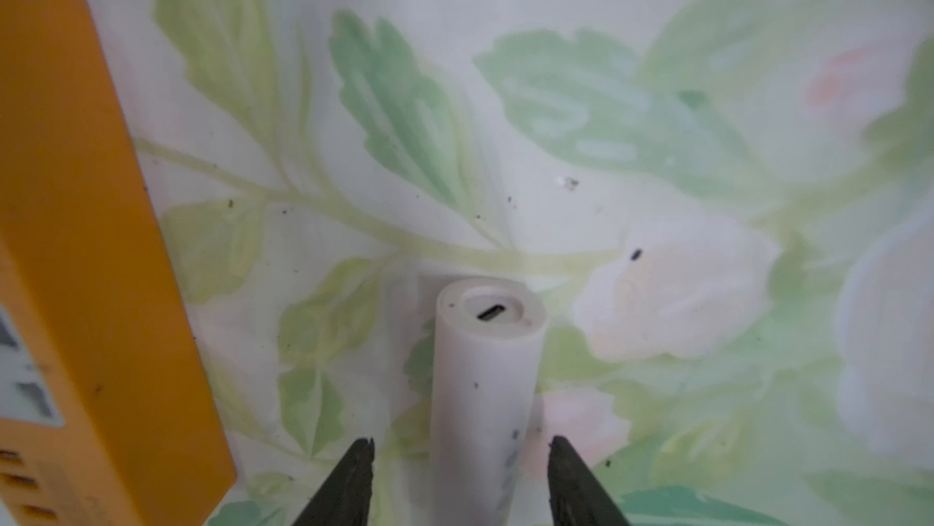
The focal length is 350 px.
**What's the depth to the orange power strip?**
9.0 centimeters

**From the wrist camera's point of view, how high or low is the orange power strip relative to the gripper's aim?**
Up: 0.6 centimeters

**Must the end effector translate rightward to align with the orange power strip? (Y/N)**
N

